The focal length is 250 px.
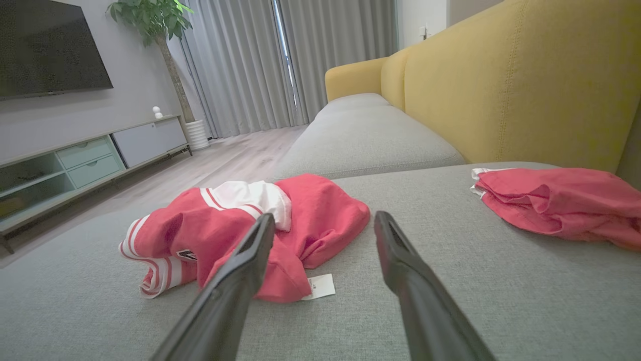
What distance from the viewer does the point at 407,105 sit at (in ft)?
4.83

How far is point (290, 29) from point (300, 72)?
1.752 feet

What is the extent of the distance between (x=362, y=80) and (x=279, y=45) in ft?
4.97

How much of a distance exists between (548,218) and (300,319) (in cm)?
26.0

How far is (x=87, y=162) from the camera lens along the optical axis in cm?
183.0

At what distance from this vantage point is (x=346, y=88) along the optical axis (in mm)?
2676

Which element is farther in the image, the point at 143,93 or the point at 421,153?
the point at 143,93

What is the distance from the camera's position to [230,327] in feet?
0.21

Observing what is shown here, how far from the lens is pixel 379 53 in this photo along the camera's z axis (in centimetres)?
324.6

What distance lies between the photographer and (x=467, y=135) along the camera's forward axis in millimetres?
665

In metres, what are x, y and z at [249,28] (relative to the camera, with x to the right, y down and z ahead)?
(-0.960, -2.327, 3.281)

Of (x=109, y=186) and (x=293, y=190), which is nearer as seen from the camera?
(x=293, y=190)

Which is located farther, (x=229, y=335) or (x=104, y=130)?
(x=104, y=130)

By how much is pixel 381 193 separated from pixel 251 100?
3.80m

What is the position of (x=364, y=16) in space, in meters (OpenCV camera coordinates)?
(0.555, -2.341, 3.090)

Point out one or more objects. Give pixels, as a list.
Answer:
- garment (241, 230)

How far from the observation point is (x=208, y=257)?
9.28 inches

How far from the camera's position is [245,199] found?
0.28 meters
